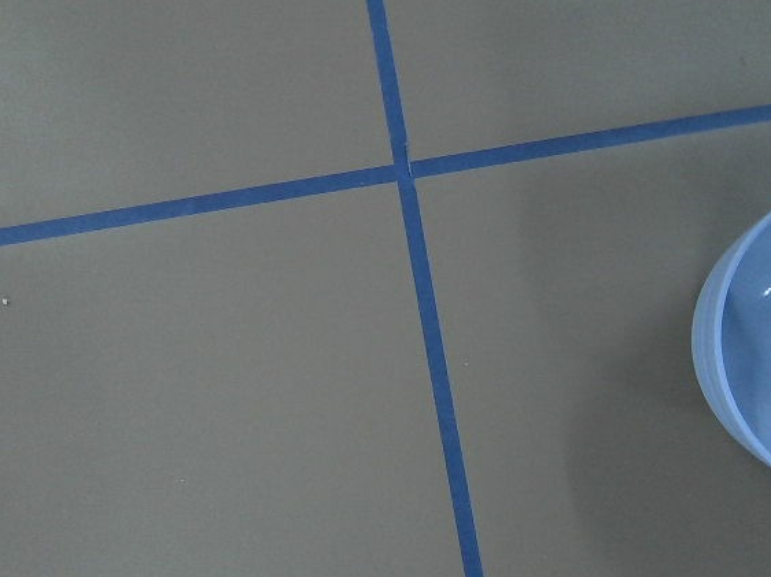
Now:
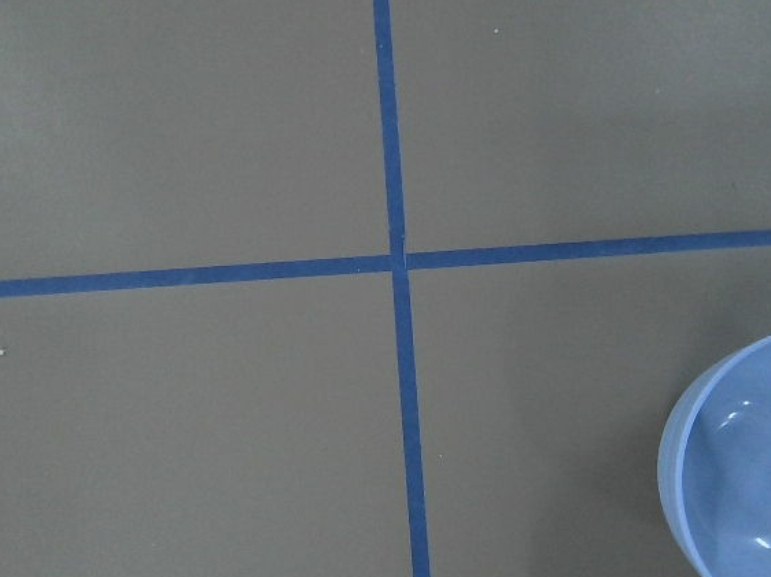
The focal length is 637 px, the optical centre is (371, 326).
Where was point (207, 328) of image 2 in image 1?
[213, 257]
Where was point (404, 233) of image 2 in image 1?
[406, 142]
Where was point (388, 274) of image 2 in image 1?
[394, 185]
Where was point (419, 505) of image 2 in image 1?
[448, 416]
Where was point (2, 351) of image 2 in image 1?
[5, 301]
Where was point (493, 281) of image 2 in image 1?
[502, 181]
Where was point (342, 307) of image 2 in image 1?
[349, 223]
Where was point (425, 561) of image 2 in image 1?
[461, 472]
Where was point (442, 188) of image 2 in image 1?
[440, 90]
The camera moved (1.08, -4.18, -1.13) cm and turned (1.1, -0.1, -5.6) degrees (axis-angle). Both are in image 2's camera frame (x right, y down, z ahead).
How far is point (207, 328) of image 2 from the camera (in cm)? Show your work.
Same point in image 1: (213, 257)
Lens distortion: small
Corrected for the turn = (213, 257) rotated by (-1.1, 0.1, 5.6) degrees = (221, 254)
Parallax in y = 254 - 328 = -74 px
Pixels from centre = 254 - 326 = -72 px
Depth = (focal length · move down - pixels from centre · move ahead) / parallax = (637 · (-4.18) - (-72) · (-1.13)) / (-74) = (-2662.66 - 81.36) / (-74) = -2744.02 / (-74) = 37.1 cm
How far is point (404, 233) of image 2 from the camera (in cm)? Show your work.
Same point in image 1: (406, 142)
Lens distortion: small
Corrected for the turn = (406, 142) rotated by (-1.1, 0.1, 5.6) degrees = (424, 159)
Parallax in y = 159 - 233 = -74 px
Pixels from centre = 159 - 326 = -167 px
Depth = (focal length · move down - pixels from centre · move ahead) / parallax = (637 · (-4.18) - (-167) · (-1.13)) / (-74) = (-2662.66 - 188.71) / (-74) = -2851.37 / (-74) = 38.5 cm
